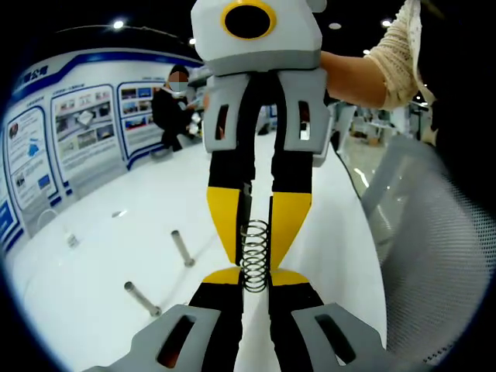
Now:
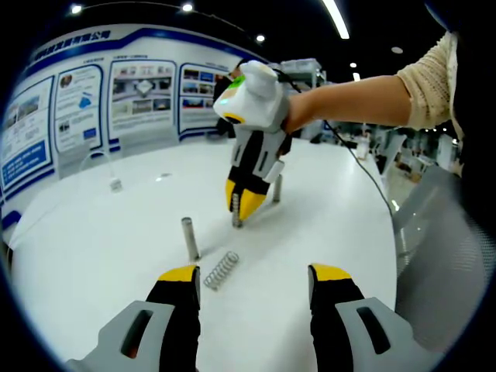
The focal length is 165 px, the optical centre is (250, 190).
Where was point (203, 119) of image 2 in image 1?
[149, 137]
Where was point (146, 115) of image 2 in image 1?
[92, 147]
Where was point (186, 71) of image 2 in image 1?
[123, 91]
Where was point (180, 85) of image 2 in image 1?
[120, 107]
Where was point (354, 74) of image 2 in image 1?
hidden
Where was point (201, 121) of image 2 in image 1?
[148, 139]
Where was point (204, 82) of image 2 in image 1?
[142, 99]
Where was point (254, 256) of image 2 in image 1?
hidden
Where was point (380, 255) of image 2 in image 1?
[359, 252]
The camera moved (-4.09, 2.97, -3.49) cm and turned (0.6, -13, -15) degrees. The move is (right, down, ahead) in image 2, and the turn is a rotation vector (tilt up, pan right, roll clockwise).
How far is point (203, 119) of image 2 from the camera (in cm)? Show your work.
In image 1: (149, 137)
Lens distortion: too large to triangulate
Depth by eye ≈ 229.7 cm
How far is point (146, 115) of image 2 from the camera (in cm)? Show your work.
In image 1: (92, 147)
Lens distortion: too large to triangulate
Depth by eye ≈ 160.1 cm
